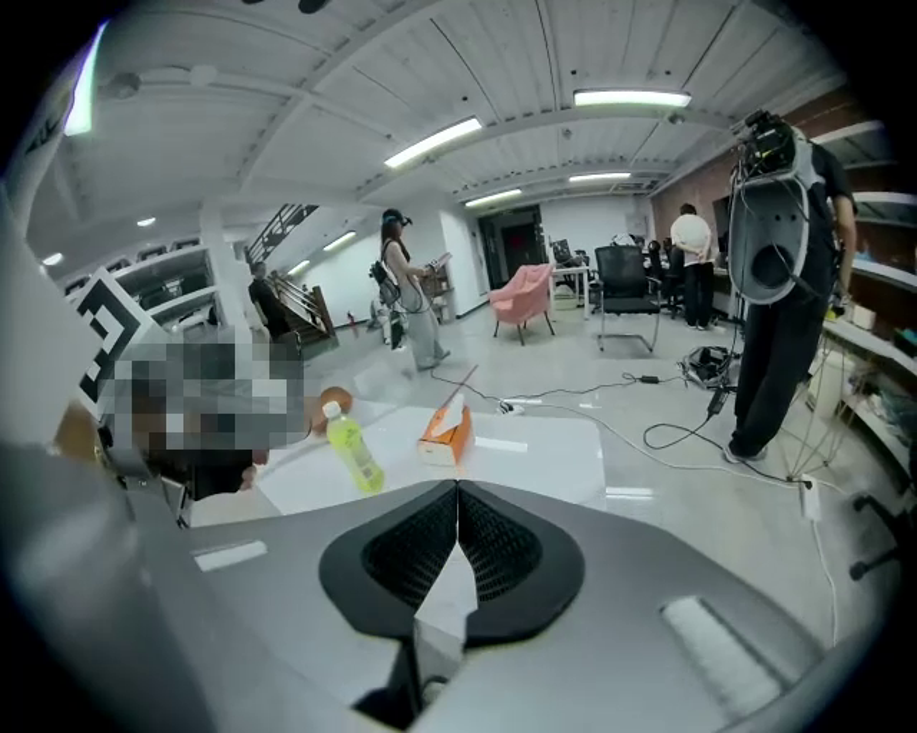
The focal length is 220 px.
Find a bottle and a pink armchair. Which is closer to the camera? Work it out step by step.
Bottle: at (346, 435), depth ≈ 36.4 cm
Pink armchair: at (523, 298), depth ≈ 216.7 cm
Depths: 36.4 < 216.7
Closer: bottle
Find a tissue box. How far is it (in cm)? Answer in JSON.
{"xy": [444, 448], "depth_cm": 43.9}
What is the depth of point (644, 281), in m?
1.59
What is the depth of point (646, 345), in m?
1.68
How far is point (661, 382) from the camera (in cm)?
116.4
